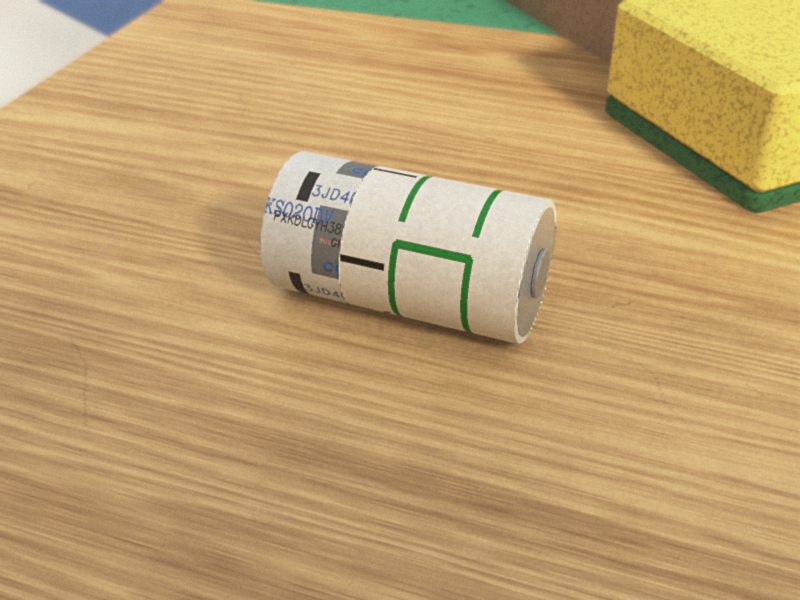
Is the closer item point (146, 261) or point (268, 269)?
point (268, 269)

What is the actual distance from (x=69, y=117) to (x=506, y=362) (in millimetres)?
176

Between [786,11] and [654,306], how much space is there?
0.378 feet

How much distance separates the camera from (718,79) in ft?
0.982

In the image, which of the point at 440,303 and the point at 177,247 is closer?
the point at 440,303

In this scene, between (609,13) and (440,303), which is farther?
(609,13)

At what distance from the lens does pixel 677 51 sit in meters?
0.312

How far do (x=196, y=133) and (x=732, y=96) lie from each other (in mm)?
157

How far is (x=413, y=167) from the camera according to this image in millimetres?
322

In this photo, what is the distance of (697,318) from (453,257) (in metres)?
0.066

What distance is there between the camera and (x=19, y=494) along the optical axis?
0.214 meters

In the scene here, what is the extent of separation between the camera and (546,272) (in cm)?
25.2

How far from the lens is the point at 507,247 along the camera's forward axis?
0.768ft

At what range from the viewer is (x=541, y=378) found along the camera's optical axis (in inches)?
9.60

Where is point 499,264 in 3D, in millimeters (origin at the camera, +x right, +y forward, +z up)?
(21, 234, 7)

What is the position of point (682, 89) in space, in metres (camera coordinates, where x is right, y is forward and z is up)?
(0.080, 0.314, 0.060)

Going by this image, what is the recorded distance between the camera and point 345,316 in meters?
0.262
